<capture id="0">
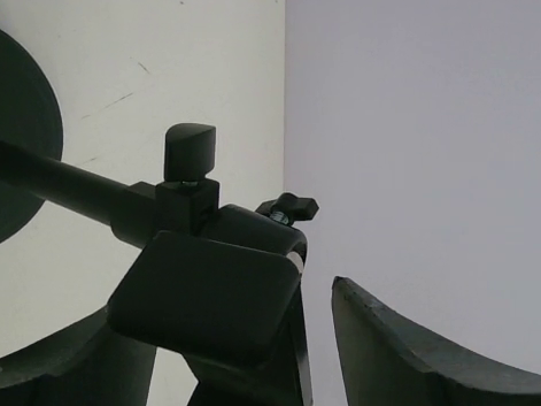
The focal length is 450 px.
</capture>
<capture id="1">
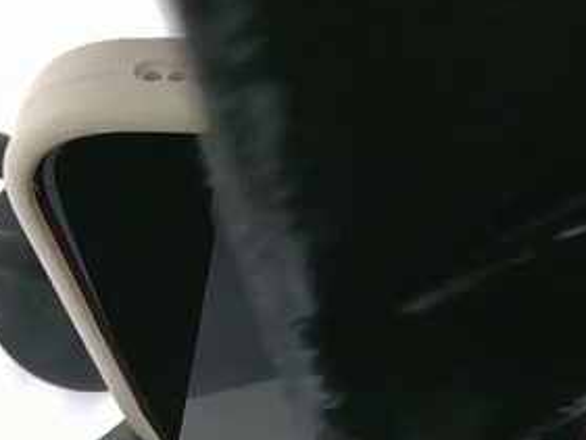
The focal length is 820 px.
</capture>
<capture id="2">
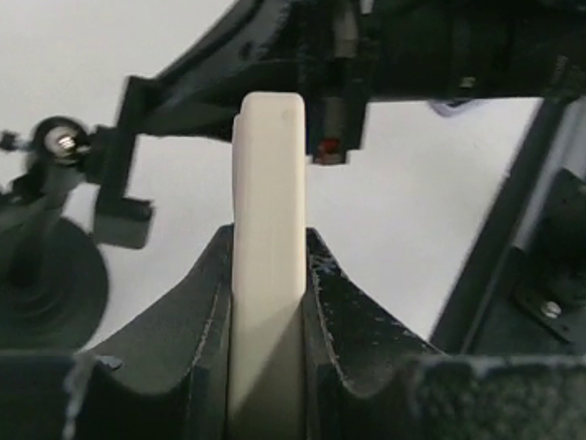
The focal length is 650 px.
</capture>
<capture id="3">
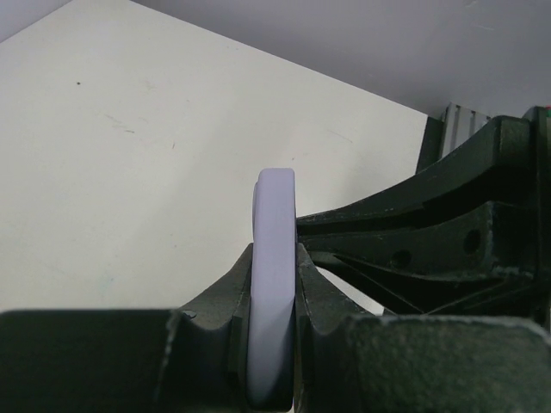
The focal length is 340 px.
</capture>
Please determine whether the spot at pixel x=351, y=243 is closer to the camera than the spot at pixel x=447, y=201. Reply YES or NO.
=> NO
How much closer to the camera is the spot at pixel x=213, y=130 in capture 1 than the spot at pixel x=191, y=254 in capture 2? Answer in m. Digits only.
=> 0.403
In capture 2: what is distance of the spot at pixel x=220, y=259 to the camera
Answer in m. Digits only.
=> 0.120
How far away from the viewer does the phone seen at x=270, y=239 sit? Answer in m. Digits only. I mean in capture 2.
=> 0.110
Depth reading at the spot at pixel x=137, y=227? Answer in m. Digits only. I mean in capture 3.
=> 0.397
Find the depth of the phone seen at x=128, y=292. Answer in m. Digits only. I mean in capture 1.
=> 0.098
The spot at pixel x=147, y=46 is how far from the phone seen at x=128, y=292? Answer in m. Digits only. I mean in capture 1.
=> 0.030
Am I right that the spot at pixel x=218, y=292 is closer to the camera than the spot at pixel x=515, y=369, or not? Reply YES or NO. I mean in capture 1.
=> NO
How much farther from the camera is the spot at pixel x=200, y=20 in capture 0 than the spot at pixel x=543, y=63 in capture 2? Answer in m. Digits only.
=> 0.099
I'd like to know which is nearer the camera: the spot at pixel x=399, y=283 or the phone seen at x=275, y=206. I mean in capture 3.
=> phone seen at x=275, y=206
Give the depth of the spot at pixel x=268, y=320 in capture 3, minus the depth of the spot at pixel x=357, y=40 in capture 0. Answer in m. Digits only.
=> -0.358
